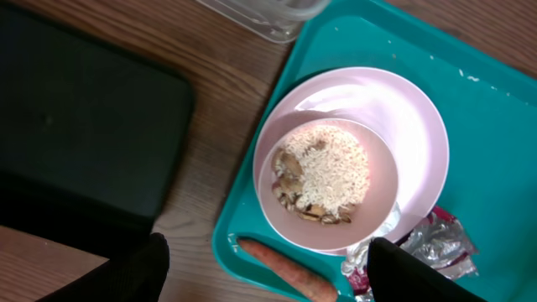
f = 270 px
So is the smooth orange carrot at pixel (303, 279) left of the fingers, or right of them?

Right.

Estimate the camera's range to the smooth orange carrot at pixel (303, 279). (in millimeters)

285 mm.

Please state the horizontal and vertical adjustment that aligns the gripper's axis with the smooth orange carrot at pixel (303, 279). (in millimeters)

Right 36 mm, down 174 mm.

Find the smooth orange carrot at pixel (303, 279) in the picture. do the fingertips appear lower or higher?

Higher.

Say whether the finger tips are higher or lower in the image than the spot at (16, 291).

Higher.

